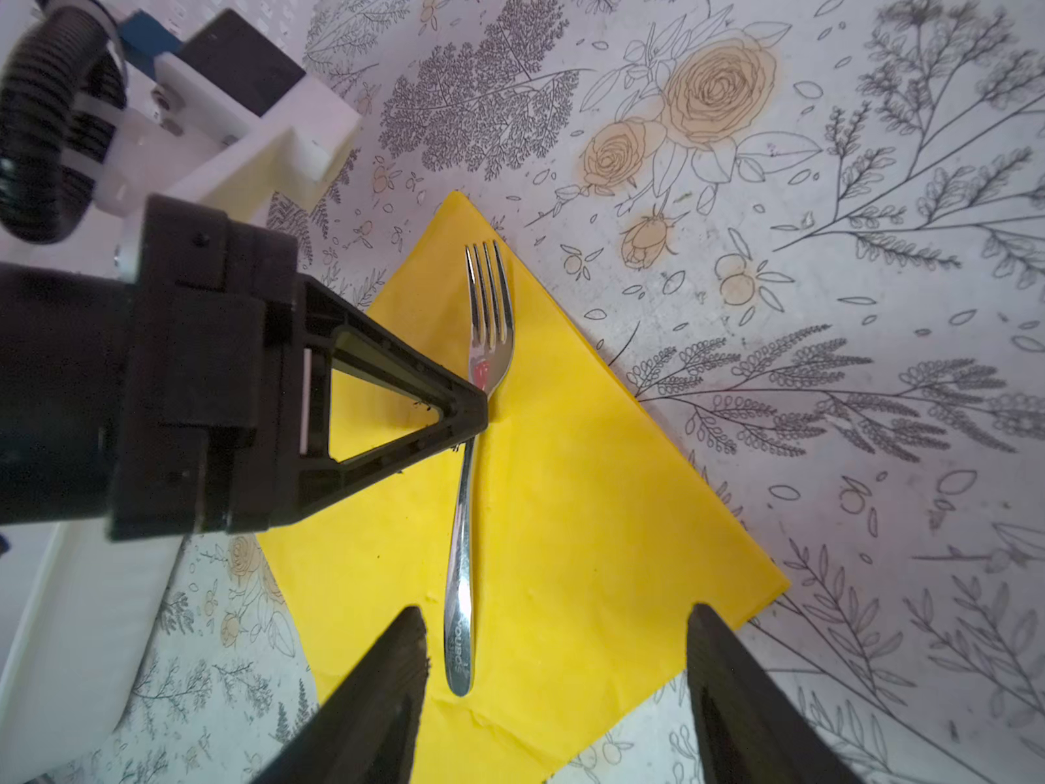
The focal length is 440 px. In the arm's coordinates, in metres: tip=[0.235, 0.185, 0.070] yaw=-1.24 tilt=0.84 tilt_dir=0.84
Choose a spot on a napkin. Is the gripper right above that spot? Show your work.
Napkin: pixel (609, 540)
Where the gripper would land: (637, 586)
Gap right in the picture ≈ -0.009 m
Gap up in the picture ≈ 0.014 m
Picture right, in the arm's axes = (cos(yaw), sin(yaw)) = (cos(-1.24), sin(-1.24)) = (0.325, -0.946)
Picture up, in the arm's axes = (-sin(yaw), cos(yaw)) = (0.946, 0.325)
Move = gap right × picture right + gap up × picture up = -0.009 × (0.325, -0.946) + 0.014 × (0.946, 0.325) = (0.010, 0.013) m
Target = tip + move = (0.235, 0.185) + (0.010, 0.013) = (0.245, 0.198) m
Length of the move = √(0.010² + 0.013²) = 0.016 m
Lined up (within 0.02 m)? 0.016 < 0.02, so yes
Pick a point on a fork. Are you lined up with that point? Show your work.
Fork: pixel (491, 349)
Where the gripper would land: (637, 586)
Gap right in the picture ≈ -0.059 m
Gap up in the picture ≈ 0.085 m
Picture right, in the arm's axes = (cos(yaw), sin(yaw)) = (cos(-1.24), sin(-1.24)) = (0.325, -0.946)
Picture up, in the arm's axes = (-sin(yaw), cos(yaw)) = (0.946, 0.325)
Move = gap right × picture right + gap up × picture up = -0.059 × (0.325, -0.946) + 0.085 × (0.946, 0.325) = (0.061, 0.083) m
Target = tip + move = (0.235, 0.185) + (0.061, 0.083) = (0.296, 0.268) m
Length of the move = √(0.061² + 0.083²) = 0.103 m
Lined up (within 0.02 m)? 0.103 ≥ 0.02, so no
